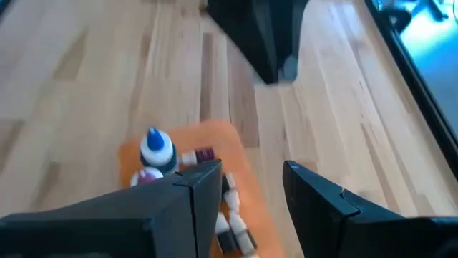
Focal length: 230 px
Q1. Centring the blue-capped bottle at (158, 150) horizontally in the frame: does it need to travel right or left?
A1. right

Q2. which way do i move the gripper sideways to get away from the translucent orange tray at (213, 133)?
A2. right

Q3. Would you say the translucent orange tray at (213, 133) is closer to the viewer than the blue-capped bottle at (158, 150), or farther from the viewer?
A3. farther

